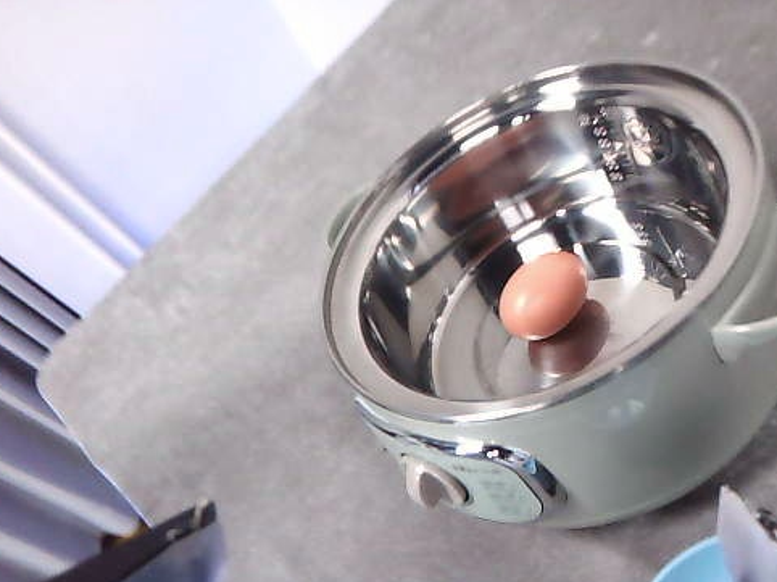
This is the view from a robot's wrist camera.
1. How far in the gripper's pointing direction does the steamer @ (x=595, y=434) lie beyond the fingertips? Measure in inches.
6.5
2. How far apart are the fingertips and the brown egg @ (x=545, y=294)? Measure in inches.
11.1
3. Lateral offset direction of the steamer @ (x=595, y=434) relative to the TCP: left or right?
right
